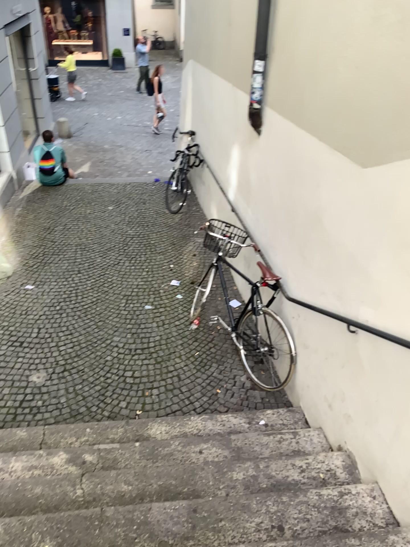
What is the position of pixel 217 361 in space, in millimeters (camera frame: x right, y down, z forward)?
(122, 834, 4039)

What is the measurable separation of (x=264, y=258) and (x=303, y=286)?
3.24 feet

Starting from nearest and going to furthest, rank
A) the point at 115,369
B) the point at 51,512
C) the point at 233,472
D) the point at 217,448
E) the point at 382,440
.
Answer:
1. the point at 51,512
2. the point at 382,440
3. the point at 233,472
4. the point at 217,448
5. the point at 115,369

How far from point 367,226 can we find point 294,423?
1502mm

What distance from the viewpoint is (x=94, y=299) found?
4773 millimetres

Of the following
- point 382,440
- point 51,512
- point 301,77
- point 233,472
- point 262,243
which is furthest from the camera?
point 262,243

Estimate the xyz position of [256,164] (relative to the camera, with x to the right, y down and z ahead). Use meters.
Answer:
(0.50, -0.99, 4.36)

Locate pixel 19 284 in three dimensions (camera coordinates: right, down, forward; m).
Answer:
(-2.02, 0.18, 4.95)

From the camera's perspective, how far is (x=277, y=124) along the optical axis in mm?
3686

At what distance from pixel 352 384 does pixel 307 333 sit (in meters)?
0.68

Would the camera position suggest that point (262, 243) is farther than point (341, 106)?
Yes

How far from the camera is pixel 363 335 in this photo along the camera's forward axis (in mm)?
2480

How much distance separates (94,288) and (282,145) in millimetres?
2558

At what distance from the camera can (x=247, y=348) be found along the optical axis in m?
4.23

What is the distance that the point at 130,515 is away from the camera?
215 cm

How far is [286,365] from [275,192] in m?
1.44

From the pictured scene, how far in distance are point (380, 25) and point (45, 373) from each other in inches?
134

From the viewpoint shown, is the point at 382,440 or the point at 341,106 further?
the point at 341,106

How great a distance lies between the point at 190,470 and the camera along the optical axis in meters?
2.57

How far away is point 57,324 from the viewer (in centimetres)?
437

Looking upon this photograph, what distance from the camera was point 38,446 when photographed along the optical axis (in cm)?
292

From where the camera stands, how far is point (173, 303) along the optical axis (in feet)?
15.6

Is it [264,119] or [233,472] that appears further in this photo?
[264,119]
